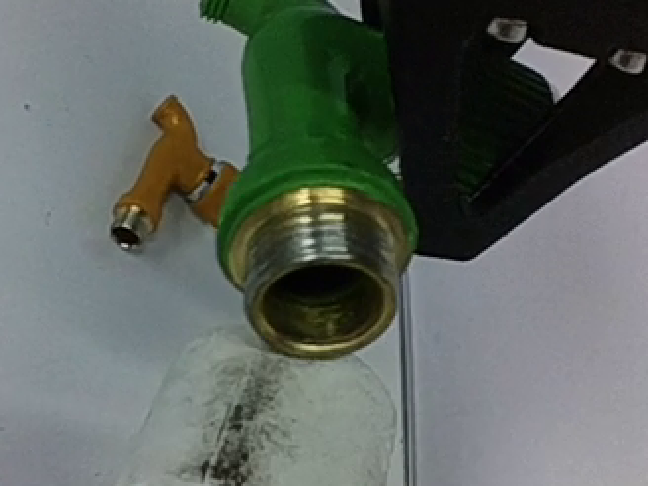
Q: Measure how far point column 573, row 245 and point column 192, row 307 are from each other. Report lengths in centimeters.
A: 34.5
Q: What's the depth to point column 192, row 323 in centimeters?
A: 40.5
Q: What's the z-distance of point column 573, row 245 from the camera in centimeters?
A: 57.4
Q: What's the depth to point column 192, row 307 in centimeters?
A: 40.8
Q: What is the distance between the camera and point column 504, row 394 in centimeters?
A: 56.8
